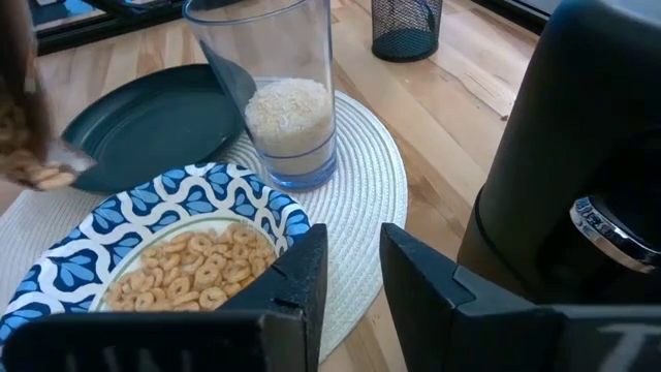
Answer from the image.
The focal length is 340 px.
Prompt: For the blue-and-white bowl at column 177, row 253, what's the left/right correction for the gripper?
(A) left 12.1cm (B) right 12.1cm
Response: (A) left 12.1cm

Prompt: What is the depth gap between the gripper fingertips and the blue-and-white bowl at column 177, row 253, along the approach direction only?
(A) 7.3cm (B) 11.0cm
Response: (B) 11.0cm

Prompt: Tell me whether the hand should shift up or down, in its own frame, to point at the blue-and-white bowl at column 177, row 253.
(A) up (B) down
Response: (B) down

